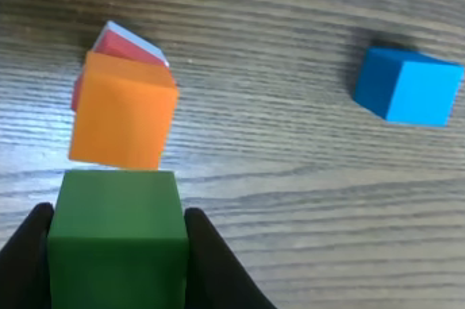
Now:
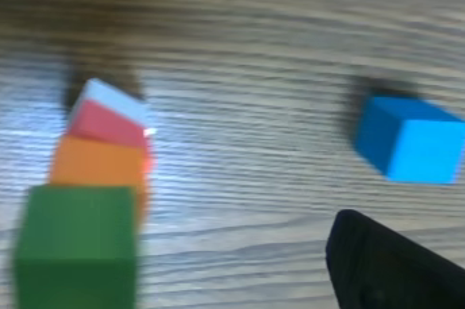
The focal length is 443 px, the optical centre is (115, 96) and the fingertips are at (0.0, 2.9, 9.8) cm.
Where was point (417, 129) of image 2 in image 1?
[415, 71]
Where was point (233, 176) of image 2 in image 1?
[240, 123]
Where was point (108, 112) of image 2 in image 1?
[127, 43]
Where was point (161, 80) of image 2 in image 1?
[174, 25]
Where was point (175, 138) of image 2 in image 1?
[185, 83]
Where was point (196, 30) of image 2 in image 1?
out of view
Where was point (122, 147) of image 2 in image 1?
[151, 68]
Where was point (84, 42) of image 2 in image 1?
out of view
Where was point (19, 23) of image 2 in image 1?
out of view
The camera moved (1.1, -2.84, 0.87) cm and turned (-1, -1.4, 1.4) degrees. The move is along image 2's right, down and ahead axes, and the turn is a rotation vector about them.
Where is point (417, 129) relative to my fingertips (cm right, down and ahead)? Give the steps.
In image 1: (415, 71)
Lens distortion: small
With the camera's turn undone = (415, 71) rotated by (1, 1.4, -1.4) degrees = (431, 55)
Disparity in y = 55 − 129 = -74 px
Pixels from centre = 55 − 96 = -41 px
Depth = (focal length × move down − pixels from centre × move ahead) / disparity = (443 × (-2.84) − (-41) × 0.87) / (-74) = (-1258.12 − (-35.67)) / (-74) = -1222.45 / (-74) = 16.5 cm
Right of the camera ≈ 11.4 cm
Down from the camera ≈ 1.2 cm
Offset = (right, down, depth) − fingertips = (11.4, 1.2, 16.5) − (0.0, 2.9, 9.8) = (11.4, -1.7, 6.7) cm
Would closing now pinch that exact spot? no
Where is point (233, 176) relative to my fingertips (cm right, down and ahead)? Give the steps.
In image 1: (240, 123)
Lens distortion: small
With the camera's turn undone = (240, 123) rotated by (1, 1.4, -1.4) degrees = (252, 112)
Disparity in y = 112 − 176 = -64 px
Pixels from centre = 112 − 96 = 16 px
Depth = (focal length × move down − pixels from centre × move ahead) / disparity = (443 × (-2.84) − 16 × 0.87) / (-64) = (-1258.12 − 13.92) / (-64) = -1272.04 / (-64) = 19.9 cm
Right of the camera = (x − centre x) × depth / focal length = (233 − 115) × 19.9 / 443 = 5.3 cm
Down from the camera = (y − centre y) × depth / focal length = (176 − 96) × 19.9 / 443 = 3.6 cm
Offset = (right, down, depth) − fingertips = (5.3, 3.6, 19.9) − (0.0, 2.9, 9.8) = (5.3, 0.7, 10.1) cm
Would closing now pinch that exact spot? no
